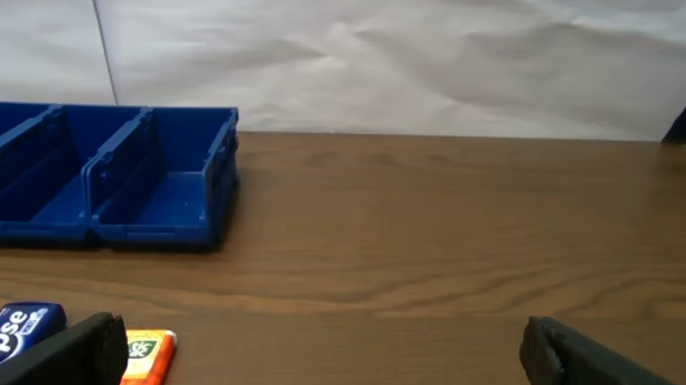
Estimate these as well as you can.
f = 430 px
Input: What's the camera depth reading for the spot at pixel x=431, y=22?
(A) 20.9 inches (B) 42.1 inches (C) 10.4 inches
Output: A
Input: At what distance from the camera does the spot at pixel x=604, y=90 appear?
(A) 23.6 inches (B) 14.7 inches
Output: A
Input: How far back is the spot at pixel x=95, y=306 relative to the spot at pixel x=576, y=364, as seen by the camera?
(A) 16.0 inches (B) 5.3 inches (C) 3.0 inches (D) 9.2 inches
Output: D
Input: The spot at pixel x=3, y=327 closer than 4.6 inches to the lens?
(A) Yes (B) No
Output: B
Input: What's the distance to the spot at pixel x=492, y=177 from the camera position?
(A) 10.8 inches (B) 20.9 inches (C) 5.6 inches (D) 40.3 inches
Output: B
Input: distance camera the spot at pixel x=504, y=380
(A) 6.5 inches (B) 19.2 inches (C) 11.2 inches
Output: C
